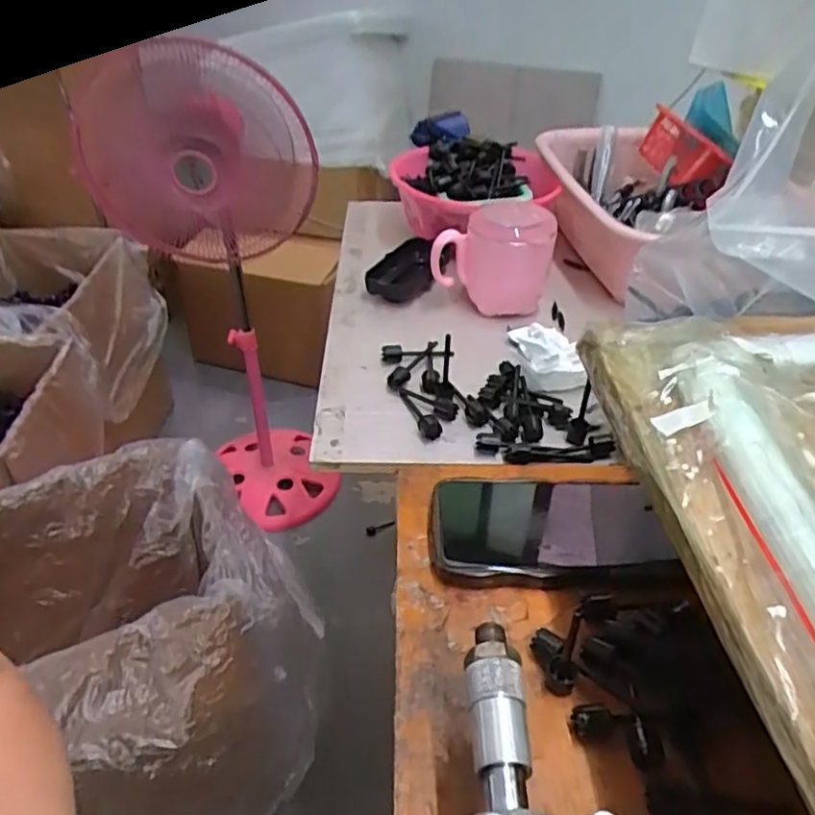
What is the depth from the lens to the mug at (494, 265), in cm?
64.0
